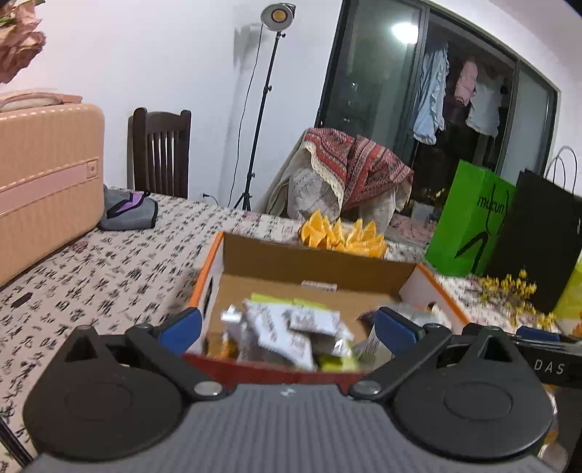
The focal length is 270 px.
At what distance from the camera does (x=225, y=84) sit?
1.41 metres

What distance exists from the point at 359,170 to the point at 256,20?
1.30 metres

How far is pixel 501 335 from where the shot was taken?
75mm

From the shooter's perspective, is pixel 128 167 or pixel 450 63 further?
pixel 450 63

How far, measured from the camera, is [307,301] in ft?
1.27

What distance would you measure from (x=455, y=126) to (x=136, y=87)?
3.06m

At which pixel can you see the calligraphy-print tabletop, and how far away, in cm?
[109,269], 33.8 cm

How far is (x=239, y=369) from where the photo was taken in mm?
185

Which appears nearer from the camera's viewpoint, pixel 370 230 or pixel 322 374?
pixel 322 374

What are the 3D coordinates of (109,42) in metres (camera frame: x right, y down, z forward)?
(-0.446, -0.497, 0.423)

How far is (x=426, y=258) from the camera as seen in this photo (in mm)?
634

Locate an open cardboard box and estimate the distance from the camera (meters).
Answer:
(313, 260), 0.406 meters

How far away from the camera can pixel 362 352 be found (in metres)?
0.27

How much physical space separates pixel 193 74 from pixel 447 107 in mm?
2473

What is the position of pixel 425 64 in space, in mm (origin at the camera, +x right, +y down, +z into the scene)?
(1339, -1741, 1996)

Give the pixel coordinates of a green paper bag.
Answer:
(469, 218)

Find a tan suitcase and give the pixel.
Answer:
(44,182)

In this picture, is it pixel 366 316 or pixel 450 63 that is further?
pixel 450 63

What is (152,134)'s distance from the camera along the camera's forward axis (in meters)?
0.76

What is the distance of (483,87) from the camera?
2023 mm

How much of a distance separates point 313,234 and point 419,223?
331.3 centimetres
